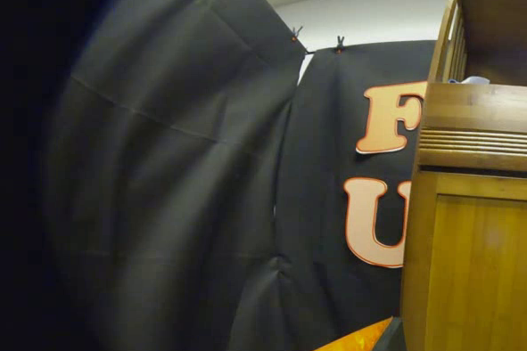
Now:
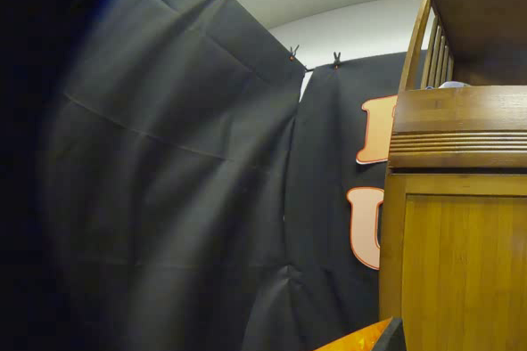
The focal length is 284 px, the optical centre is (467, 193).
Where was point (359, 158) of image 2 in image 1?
[360, 147]
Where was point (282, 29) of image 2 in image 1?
[286, 9]
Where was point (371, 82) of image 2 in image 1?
[374, 69]
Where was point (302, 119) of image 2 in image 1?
[300, 103]
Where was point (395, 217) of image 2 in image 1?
[423, 218]
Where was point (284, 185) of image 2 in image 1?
[277, 172]
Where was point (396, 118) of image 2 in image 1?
[425, 112]
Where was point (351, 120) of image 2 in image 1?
[352, 107]
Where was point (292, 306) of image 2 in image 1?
[281, 301]
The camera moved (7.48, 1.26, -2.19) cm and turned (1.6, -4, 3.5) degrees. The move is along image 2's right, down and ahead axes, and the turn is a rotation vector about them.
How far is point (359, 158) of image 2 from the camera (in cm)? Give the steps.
In image 1: (360, 147)
Lens distortion: too large to triangulate
Depth ≈ 99.4 cm
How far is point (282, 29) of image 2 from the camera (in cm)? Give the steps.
In image 1: (286, 9)
Lens distortion: too large to triangulate
Depth ≈ 150.0 cm
